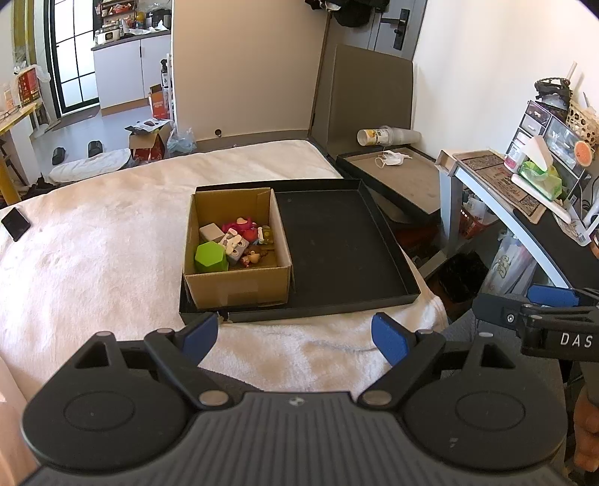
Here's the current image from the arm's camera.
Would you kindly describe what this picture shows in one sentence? The picture shows a gripper facing an open box of small toys and blocks that sits in a shallow tray on a bed, with a cluttered desk to the right and a kitchen area in the background.
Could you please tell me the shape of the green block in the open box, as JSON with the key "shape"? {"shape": "hexagonal"}
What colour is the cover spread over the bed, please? The cover on the bed is cream.
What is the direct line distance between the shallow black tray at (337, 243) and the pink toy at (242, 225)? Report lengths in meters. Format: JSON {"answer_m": 0.198}
